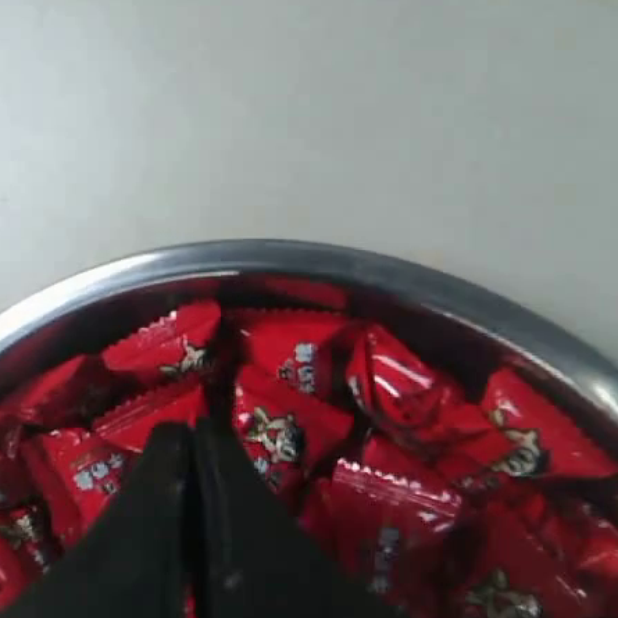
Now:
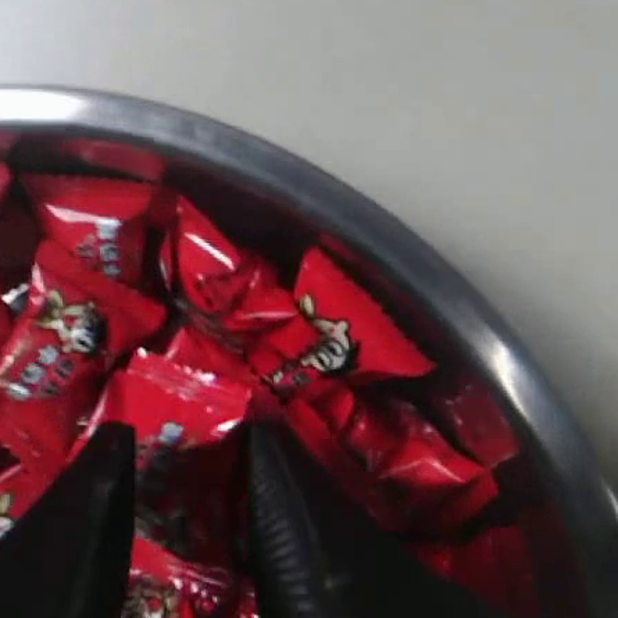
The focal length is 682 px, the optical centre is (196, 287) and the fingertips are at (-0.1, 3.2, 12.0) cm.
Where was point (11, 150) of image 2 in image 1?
[223, 291]
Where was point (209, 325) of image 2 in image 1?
[407, 438]
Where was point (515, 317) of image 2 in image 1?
out of view
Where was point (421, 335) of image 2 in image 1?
[608, 442]
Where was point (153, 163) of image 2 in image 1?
[339, 295]
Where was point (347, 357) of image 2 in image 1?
[537, 463]
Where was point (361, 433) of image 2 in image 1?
[553, 531]
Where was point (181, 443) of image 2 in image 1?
[400, 545]
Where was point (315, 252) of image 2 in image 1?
[505, 371]
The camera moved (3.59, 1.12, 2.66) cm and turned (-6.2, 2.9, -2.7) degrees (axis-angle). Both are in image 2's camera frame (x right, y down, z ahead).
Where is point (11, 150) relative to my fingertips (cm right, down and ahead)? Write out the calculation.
Same point in image 1: (223, 291)
Lens distortion: small
Without the rotation = (223, 291) rotated by (6.2, -2.9, 2.7) degrees = (190, 217)
Parallax in x = 190 − 11 = 179 px
Pixels from centre = 190 − 196 = -6 px
Depth = (focal length × move right − pixels from centre × move ahead) ÷ parallax = (682 × 3.59 − (-6) × 2.66) ÷ 179 = (2448.38 − (-15.96)) ÷ 179 = 2464.34 ÷ 179 = 13.8 cm
Right of the camera = (x − centre x) × depth ÷ focal length = (11 − 196) × 13.8 ÷ 682 = -3.7 cm
Down from the camera = (y − centre y) × depth ÷ focal length = (150 − 287) × 13.8 ÷ 682 = -2.8 cm
From the fingertips = (right, down, depth) − fingertips = (-3.7, -2.8, 13.8) − (-0.1, 3.2, 12.0) = (-3.6, -6.0, 1.8) cm
Between the fingers? no
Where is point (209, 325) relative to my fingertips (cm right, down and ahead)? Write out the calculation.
Same point in image 1: (407, 438)
Lens distortion: small
Without the rotation = (407, 438) rotated by (6.2, -2.9, 2.7) degrees = (361, 369)
Parallax in x = 361 − 209 = 152 px
Pixels from centre = 361 − 196 = 165 px
Depth = (focal length × move right − pixels from centre × move ahead) ÷ parallax = (682 × 3.59 − 165 × 2.66) ÷ 152 = (2448.38 − 438.9) ÷ 152 = 2009.48 ÷ 152 = 13.2 cm
Right of the camera = (x − centre x) × depth ÷ focal length = (209 − 196) × 13.2 ÷ 682 = 0.3 cm
Down from the camera = (y − centre y) × depth ÷ focal length = (325 − 287) × 13.2 ÷ 682 = 0.7 cm
From the fingertips = (right, down, depth) − fingertips = (0.3, 0.7, 13.2) − (-0.1, 3.2, 12.0) = (0.4, -2.5, 1.2) cm
Between the fingers? no
